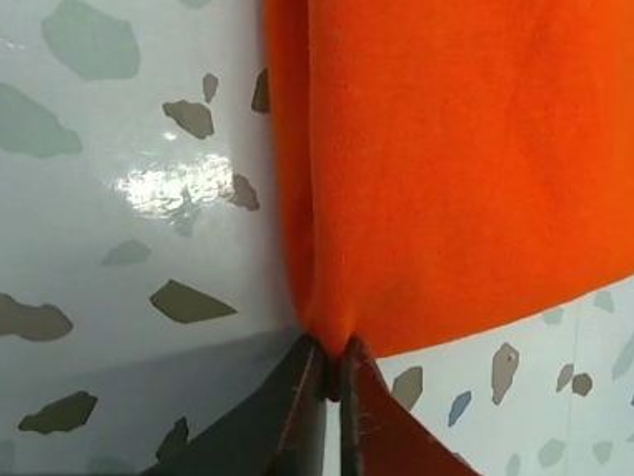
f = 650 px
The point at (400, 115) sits 0.133 m from the camera.
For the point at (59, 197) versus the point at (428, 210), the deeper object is the point at (428, 210).
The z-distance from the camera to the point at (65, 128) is 0.112 m.
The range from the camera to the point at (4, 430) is 0.121 m.
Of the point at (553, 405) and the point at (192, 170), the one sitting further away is the point at (553, 405).
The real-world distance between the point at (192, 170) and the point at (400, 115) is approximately 0.043 m.
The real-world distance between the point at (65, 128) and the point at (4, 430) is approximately 0.056 m.
